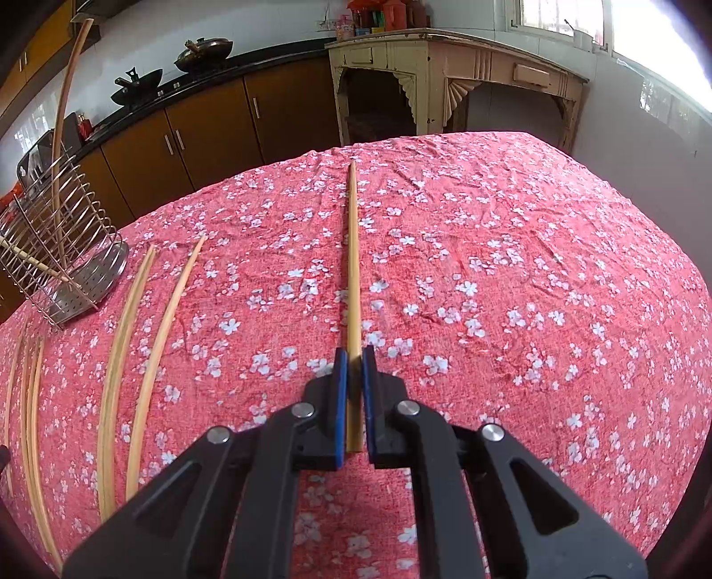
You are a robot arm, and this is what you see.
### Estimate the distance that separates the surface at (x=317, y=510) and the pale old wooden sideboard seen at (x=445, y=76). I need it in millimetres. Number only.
685

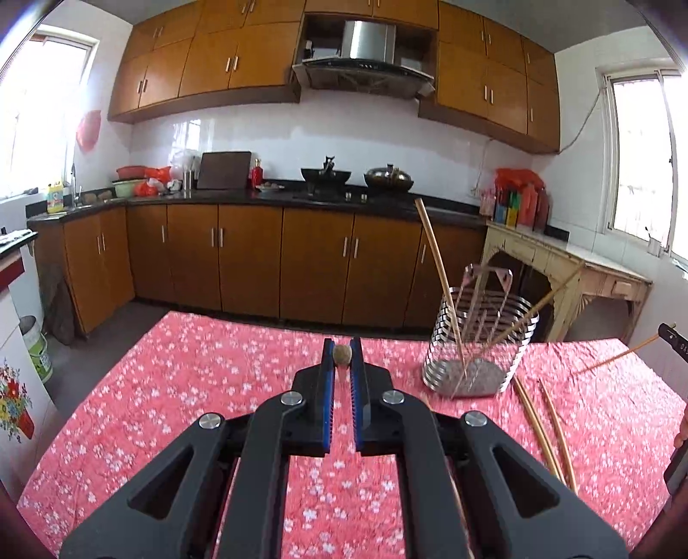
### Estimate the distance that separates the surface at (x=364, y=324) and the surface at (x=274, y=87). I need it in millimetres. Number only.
1504

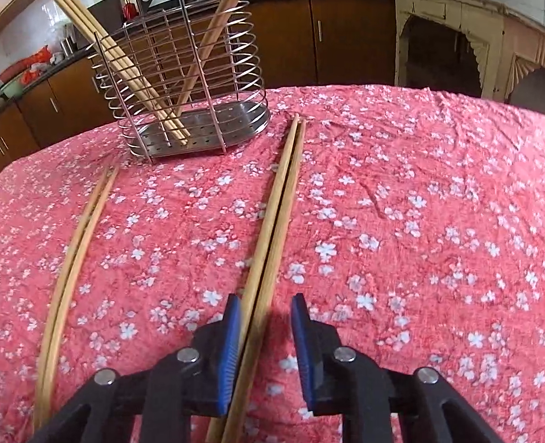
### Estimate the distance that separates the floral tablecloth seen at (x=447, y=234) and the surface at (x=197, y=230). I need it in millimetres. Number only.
152

